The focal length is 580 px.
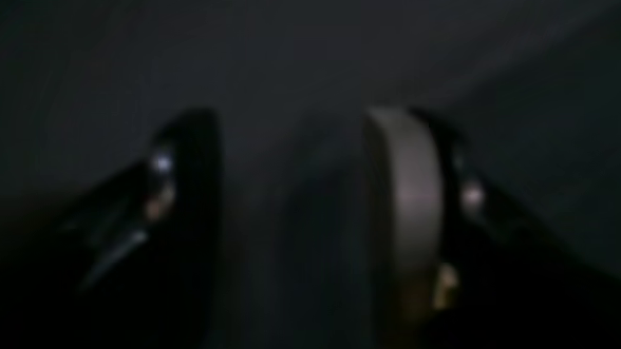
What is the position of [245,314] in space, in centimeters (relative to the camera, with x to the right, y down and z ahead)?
(-1.9, 4.2, 17.0)

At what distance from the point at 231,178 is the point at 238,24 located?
0.042m

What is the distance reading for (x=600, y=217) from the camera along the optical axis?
6.62 inches

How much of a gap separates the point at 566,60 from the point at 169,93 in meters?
0.109

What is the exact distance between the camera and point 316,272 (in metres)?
0.168

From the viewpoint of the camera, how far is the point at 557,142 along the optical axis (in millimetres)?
163

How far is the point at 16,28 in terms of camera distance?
0.497 feet

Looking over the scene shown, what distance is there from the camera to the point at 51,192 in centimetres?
16.0

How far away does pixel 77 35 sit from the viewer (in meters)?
0.152

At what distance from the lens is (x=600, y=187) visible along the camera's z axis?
0.545ft

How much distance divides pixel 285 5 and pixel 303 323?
0.091m

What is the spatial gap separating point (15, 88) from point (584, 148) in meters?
0.159

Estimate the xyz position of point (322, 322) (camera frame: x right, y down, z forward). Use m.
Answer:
(0.004, 0.044, 0.172)

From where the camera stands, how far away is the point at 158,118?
0.157 metres

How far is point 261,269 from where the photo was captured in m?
0.168

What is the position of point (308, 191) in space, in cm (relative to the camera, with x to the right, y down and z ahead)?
(-0.1, 0.5, 16.3)

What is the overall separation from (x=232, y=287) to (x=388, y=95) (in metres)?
0.071
